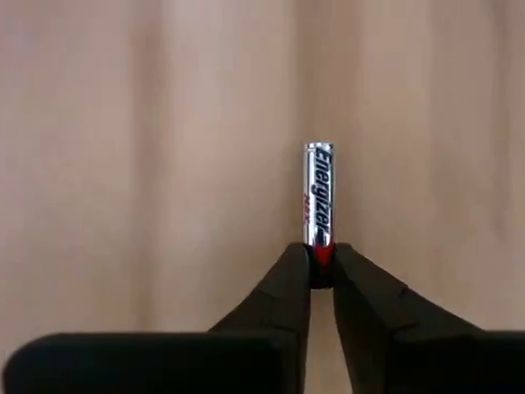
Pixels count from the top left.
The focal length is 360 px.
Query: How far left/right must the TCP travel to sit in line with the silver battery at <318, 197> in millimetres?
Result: 2 mm to the left
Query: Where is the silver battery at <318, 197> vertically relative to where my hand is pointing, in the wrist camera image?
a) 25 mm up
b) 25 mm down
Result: a
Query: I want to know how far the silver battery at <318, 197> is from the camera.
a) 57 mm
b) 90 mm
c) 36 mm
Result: b
